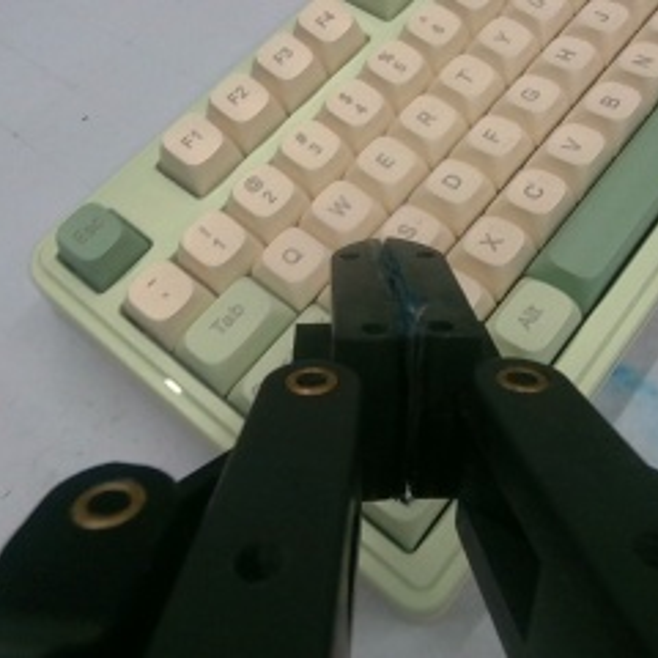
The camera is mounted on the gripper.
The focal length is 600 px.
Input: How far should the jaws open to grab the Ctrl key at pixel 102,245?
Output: 1.9 centimeters
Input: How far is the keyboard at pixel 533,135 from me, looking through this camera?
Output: 16.5 centimeters
